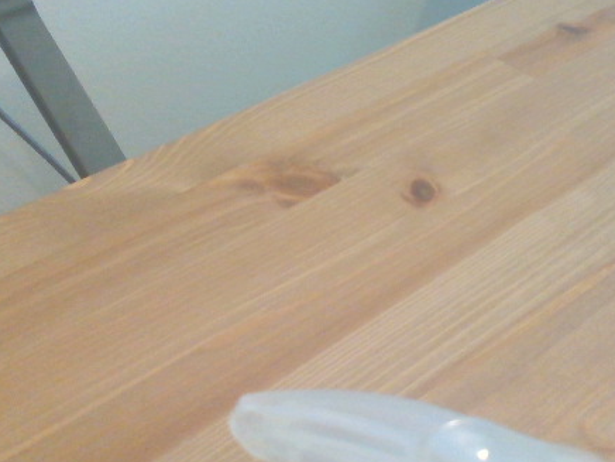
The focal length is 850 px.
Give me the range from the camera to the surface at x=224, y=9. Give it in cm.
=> It's about 75 centimetres away.
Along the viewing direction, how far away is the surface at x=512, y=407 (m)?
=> About 0.32 metres.
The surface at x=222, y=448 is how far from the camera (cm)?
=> The surface at x=222, y=448 sits about 31 centimetres away.
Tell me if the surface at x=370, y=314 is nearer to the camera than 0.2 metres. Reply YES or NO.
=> NO
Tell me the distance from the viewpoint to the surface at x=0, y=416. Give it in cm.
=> Approximately 33 centimetres.
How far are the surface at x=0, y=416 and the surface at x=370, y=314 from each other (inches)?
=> roughly 6 inches
